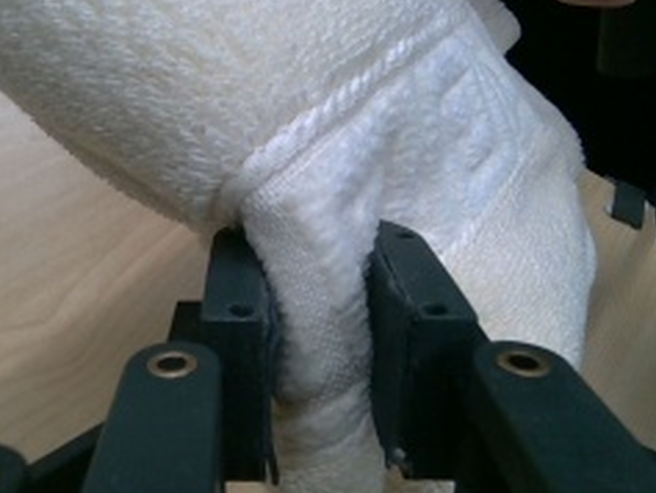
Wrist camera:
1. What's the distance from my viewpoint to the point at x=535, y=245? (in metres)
0.147m.
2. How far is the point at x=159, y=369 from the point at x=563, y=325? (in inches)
Roughly 4.1in in a straight line.
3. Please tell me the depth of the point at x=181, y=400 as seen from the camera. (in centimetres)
It's roughly 6.2cm from the lens.
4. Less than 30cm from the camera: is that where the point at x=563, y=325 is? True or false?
True
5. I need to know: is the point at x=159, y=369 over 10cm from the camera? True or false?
False
